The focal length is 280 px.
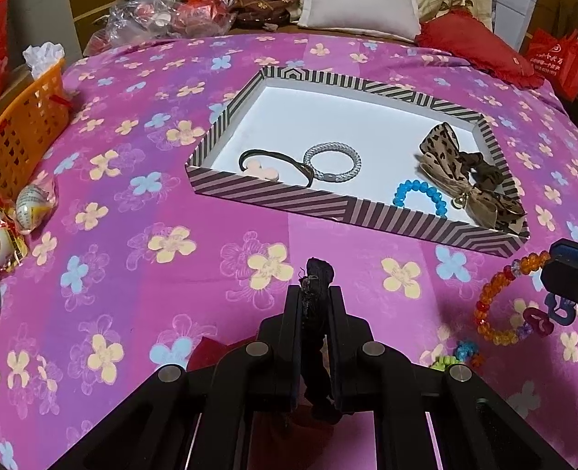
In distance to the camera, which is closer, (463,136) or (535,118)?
(463,136)

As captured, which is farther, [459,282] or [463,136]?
[463,136]

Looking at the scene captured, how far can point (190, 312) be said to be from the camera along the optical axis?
0.202 meters

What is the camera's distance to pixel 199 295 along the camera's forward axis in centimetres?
20.9

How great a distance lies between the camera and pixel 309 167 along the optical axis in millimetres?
273

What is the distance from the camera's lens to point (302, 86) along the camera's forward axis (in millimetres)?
368

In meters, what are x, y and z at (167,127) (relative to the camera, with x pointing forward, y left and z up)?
(0.309, 0.151, 0.130)

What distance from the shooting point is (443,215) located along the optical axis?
24.8 centimetres

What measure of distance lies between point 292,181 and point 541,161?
431mm

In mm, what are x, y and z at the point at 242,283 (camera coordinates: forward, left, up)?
(216, 36, -37)

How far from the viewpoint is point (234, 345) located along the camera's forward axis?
18.2 centimetres

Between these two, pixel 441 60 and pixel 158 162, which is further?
pixel 441 60

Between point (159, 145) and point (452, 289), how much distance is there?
0.344m

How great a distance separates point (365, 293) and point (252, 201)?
0.127 meters

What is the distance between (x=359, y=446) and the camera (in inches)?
5.74

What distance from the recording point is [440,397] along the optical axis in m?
0.061

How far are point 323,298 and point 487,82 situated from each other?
724mm

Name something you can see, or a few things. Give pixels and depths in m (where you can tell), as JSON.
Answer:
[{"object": "pink flowered bedspread", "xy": [141, 221], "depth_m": 0.248}, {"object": "silver ring-shaped band", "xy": [332, 162]}, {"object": "brown scrunchie", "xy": [466, 170]}, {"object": "striped shallow cardboard tray", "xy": [268, 198], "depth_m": 0.242}, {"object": "orange beaded bracelet", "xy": [494, 299]}, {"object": "blue beaded bracelet", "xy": [421, 198]}]
